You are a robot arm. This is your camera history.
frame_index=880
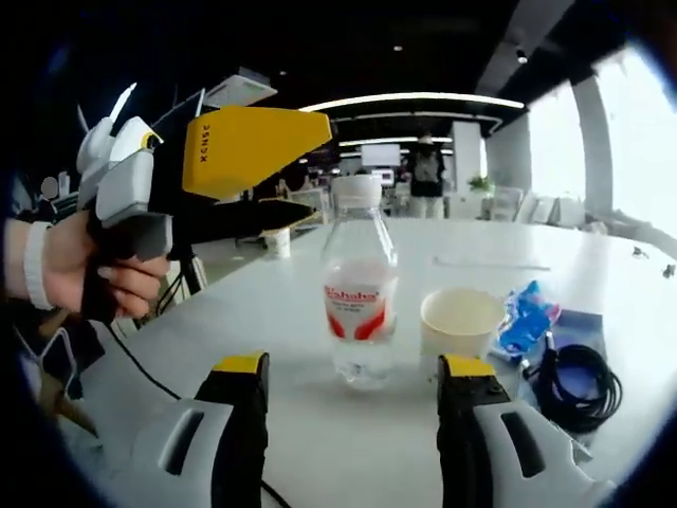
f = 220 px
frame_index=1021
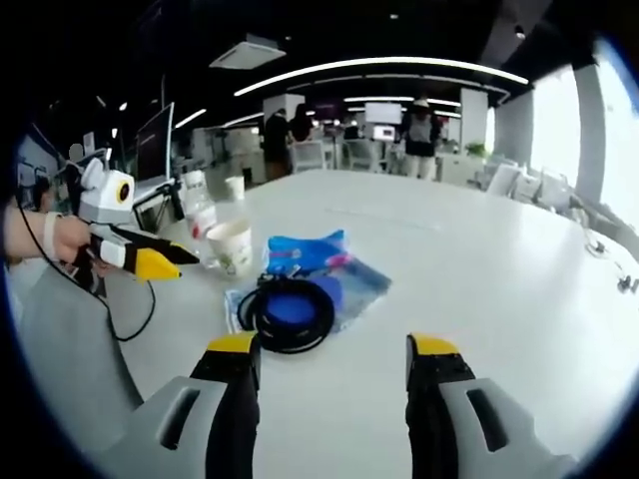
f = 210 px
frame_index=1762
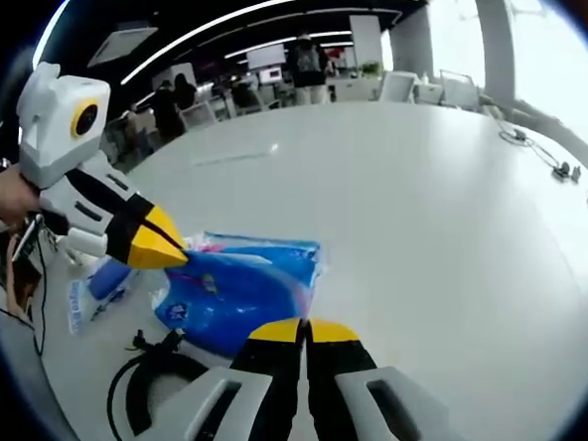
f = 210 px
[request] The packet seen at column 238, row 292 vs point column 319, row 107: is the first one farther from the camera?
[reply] no
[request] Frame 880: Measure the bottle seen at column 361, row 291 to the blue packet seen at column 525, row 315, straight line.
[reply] approx 22.2 cm
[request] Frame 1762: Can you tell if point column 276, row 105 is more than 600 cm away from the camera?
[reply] no
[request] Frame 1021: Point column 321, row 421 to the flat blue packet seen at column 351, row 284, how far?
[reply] The distance is about 18.8 cm.
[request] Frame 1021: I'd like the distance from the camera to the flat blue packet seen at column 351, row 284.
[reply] Its depth is about 29.2 cm.
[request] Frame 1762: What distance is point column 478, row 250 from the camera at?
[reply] 14.0 cm.
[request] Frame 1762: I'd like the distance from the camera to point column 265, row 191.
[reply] Somewhere near 28.6 cm.
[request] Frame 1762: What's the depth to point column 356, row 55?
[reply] Around 371.8 cm.
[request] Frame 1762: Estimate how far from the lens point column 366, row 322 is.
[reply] I'd estimate 12.5 cm.
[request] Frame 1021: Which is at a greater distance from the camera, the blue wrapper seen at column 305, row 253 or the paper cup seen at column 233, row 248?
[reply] The blue wrapper, by depth.
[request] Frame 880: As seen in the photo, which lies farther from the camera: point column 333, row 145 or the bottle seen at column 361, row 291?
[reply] Farther: point column 333, row 145
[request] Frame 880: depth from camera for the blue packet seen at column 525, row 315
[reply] 20.5 cm from the camera.
